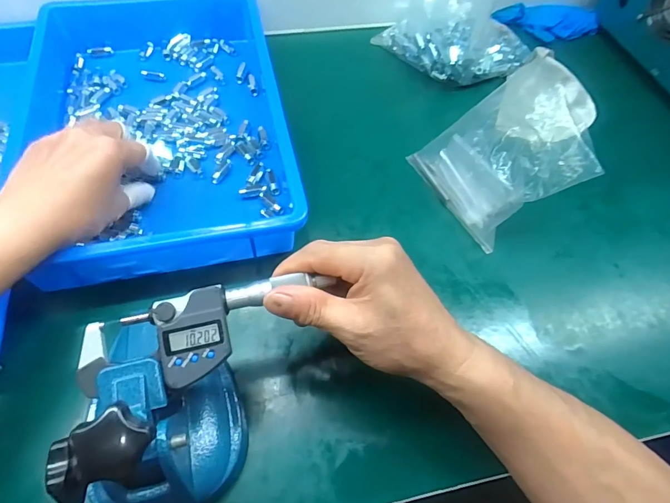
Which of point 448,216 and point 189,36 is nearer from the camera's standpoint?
point 448,216

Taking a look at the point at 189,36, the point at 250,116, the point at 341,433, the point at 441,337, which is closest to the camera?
the point at 441,337

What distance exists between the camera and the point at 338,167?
46.8 cm

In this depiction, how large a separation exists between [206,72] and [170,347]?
38.6 cm

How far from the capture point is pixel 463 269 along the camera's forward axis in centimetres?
40.3

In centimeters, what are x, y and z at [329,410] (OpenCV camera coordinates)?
(-0.4, 12.5, 33.3)

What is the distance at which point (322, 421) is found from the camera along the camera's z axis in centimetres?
32.8

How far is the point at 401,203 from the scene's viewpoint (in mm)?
441

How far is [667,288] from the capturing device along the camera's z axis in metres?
0.407

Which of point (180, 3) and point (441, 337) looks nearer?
point (441, 337)

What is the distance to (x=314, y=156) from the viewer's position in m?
0.472

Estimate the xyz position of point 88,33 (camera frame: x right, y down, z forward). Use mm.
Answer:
(-300, -266, 519)

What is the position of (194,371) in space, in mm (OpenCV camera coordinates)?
(-85, 73, 259)

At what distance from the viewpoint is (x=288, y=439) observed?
0.319 metres

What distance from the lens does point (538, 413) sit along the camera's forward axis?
0.267 metres

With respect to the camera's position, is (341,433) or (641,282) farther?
(641,282)

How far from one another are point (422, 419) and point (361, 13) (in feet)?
1.720

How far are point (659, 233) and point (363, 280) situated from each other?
0.357m

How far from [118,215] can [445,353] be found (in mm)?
284

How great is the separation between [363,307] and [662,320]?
12.28 inches

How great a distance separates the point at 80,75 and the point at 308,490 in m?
0.515

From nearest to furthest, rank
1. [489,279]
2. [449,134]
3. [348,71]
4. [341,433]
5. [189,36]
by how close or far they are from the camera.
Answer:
[341,433]
[489,279]
[449,134]
[189,36]
[348,71]

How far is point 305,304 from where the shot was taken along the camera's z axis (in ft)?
0.883
